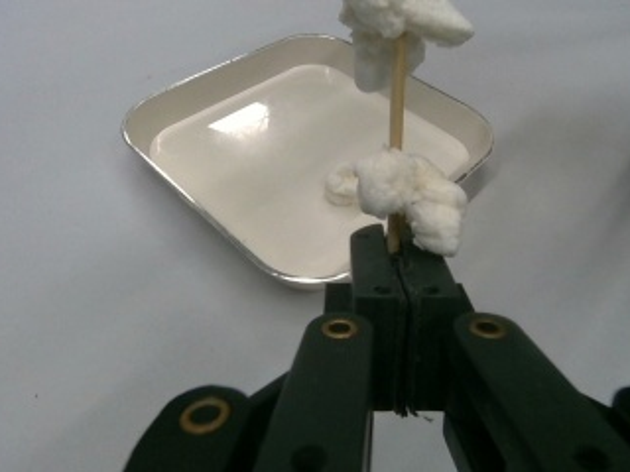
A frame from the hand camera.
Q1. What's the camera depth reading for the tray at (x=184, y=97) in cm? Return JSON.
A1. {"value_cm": 24.0}

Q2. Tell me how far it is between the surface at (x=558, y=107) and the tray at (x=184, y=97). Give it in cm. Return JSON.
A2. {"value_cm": 23.1}

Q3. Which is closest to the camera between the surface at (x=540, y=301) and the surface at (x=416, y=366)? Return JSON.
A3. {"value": "surface at (x=416, y=366)"}

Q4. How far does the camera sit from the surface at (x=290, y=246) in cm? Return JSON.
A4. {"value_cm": 19.2}

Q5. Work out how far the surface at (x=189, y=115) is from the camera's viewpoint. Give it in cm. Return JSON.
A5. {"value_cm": 24.6}

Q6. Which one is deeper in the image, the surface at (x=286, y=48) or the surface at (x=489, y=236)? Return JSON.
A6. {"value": "surface at (x=286, y=48)"}

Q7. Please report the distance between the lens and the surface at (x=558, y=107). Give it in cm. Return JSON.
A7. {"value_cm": 26.6}

